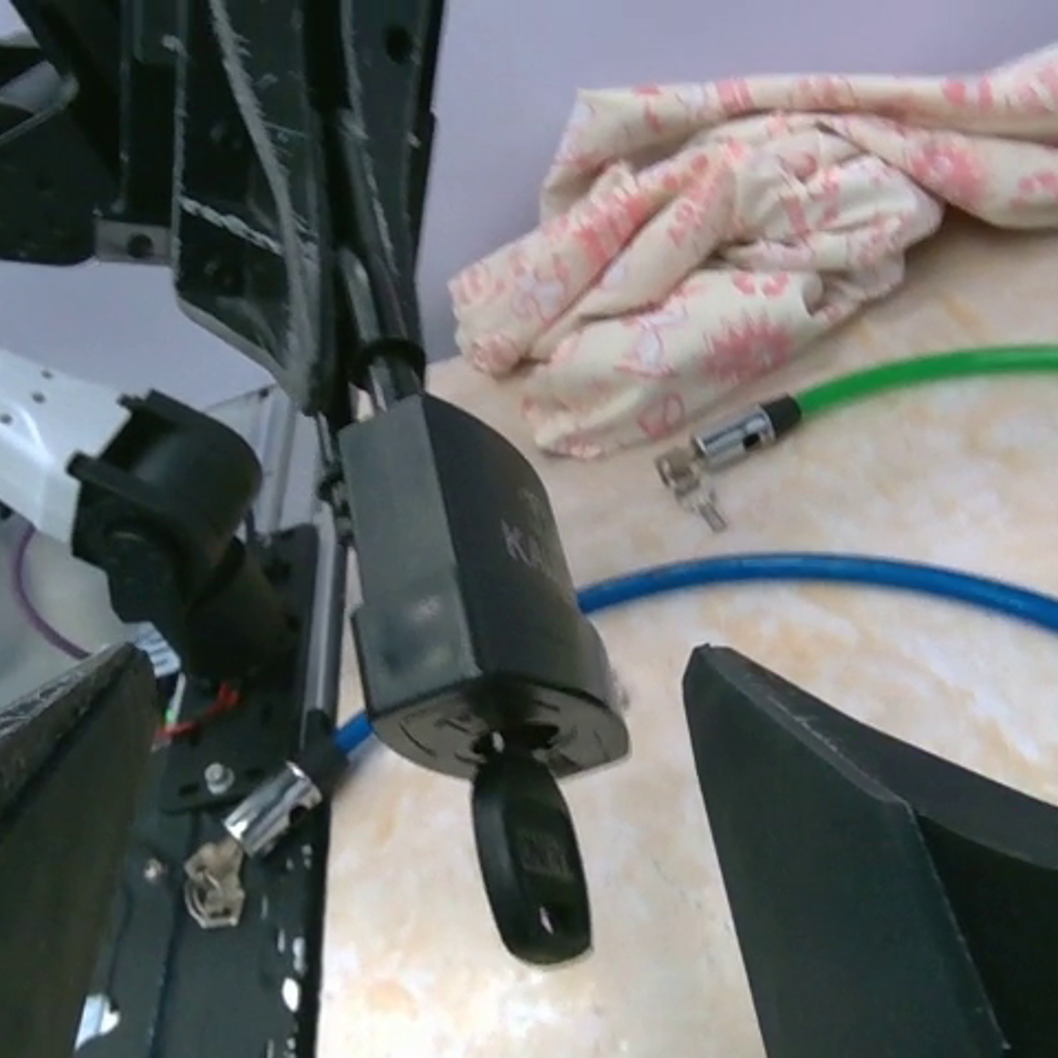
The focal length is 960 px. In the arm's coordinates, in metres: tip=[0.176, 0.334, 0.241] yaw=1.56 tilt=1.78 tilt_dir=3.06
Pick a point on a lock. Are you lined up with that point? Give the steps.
Lock: pixel (468, 574)
Going straight down, the gripper lands at: (429, 666)
Error right in the image ≈ 0.013 m
Error up in the image ≈ -0.007 m (as if seen from straight overhead; perspective puts the point's pixel above the landing spot)
Image right, in the arm's axes = (cos(yaw), sin(yaw)) = (cos(1.56), sin(1.56)) = (0.011, 1.000)
Image up, in the arm's axes = (-sin(yaw), cos(yaw)) = (-1.000, 0.011)
Move = error right × image right + error up × image up = 0.013 × (0.011, 1.000) + (-0.007) × (-1.000, 0.011) = (0.007, 0.013) m
Target = tip + move = (0.176, 0.334) + (0.007, 0.013) = (0.183, 0.347) m
Distance to move = √(0.007² + 0.013²) = 0.015 m
Lined up (within 0.02 m)? 0.015 < 0.02, so yes
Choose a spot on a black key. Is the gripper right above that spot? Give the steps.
Black key: pixel (530, 847)
Going straight down, the gripper lands at: (429, 666)
Error right in the image ≈ 0.012 m
Error up in the image ≈ -0.031 m
Image right, in the arm's axes = (cos(yaw), sin(yaw)) = (cos(1.56), sin(1.56)) = (0.011, 1.000)
Image up, in the arm's axes = (-sin(yaw), cos(yaw)) = (-1.000, 0.011)
Move = error right × image right + error up × image up = 0.012 × (0.011, 1.000) + (-0.031) × (-1.000, 0.011) = (0.031, 0.012) m
Target = tip + move = (0.176, 0.334) + (0.031, 0.012) = (0.207, 0.346) m
Distance to move = √(0.031² + 0.012²) = 0.033 m
Lined up (within 0.02 m)? 0.033 ≥ 0.02, so no
